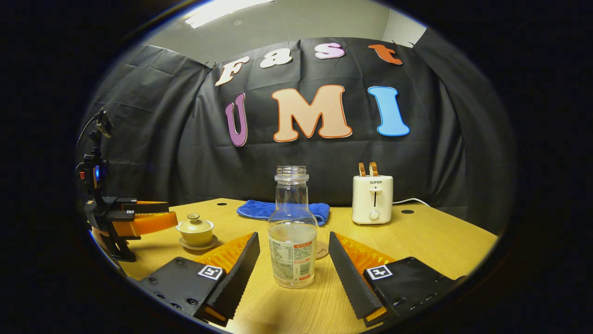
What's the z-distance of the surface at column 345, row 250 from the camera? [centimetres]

It's roughly 10.3cm from the lens.

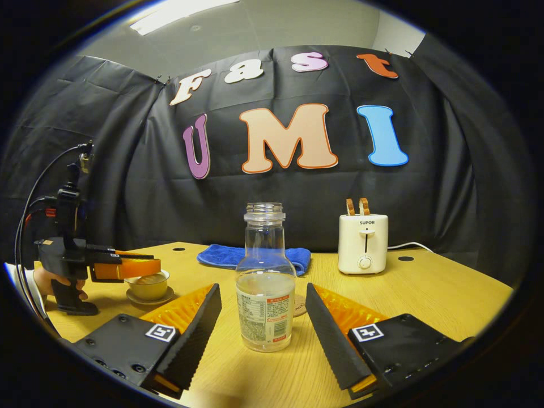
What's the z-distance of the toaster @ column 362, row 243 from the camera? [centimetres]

It's roughly 37.3cm from the lens.

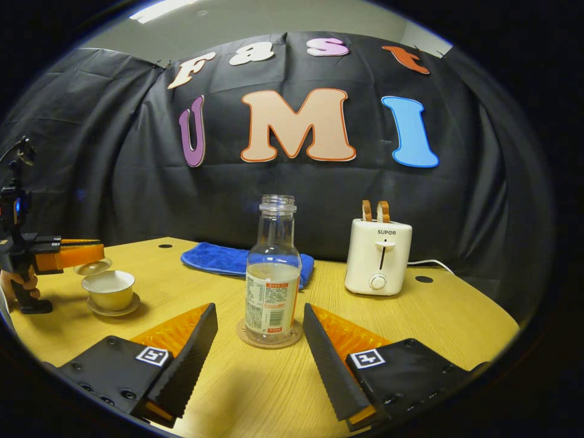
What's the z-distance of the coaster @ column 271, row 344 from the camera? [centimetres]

It's roughly 18.1cm from the lens.

